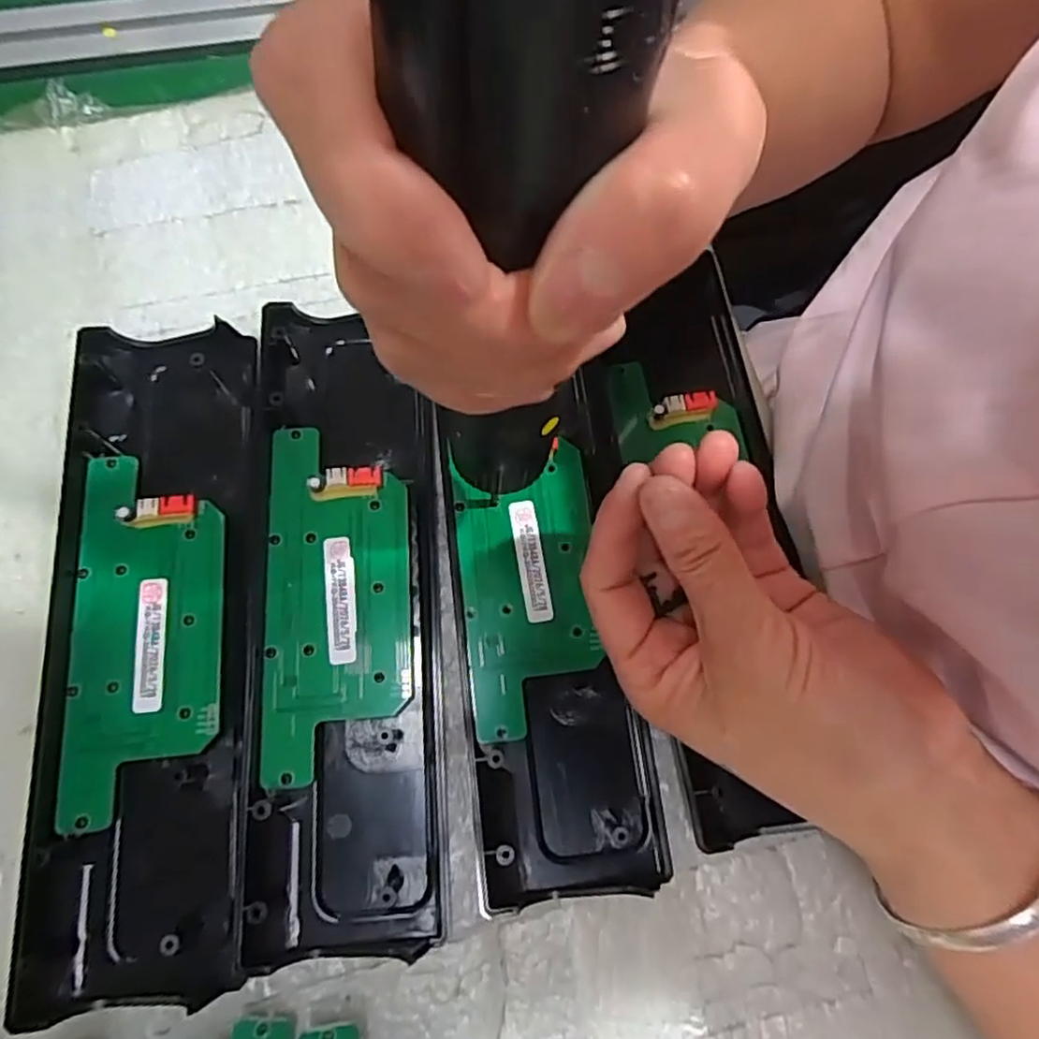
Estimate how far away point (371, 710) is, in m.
0.251
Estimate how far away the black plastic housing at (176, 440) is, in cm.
25.1
